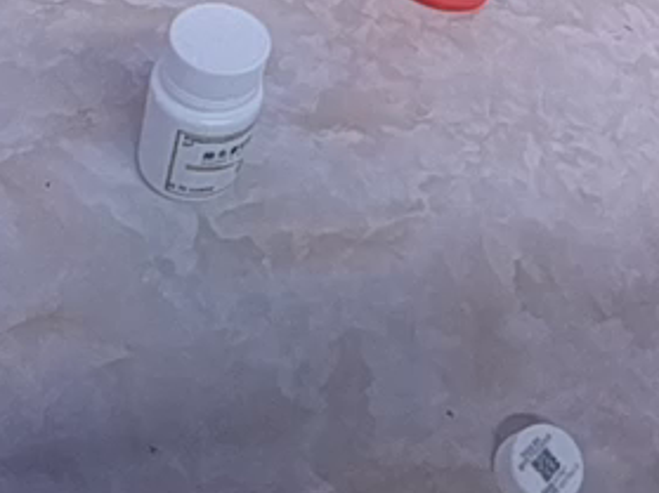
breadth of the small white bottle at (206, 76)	3 centimeters
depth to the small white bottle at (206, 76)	21 centimeters
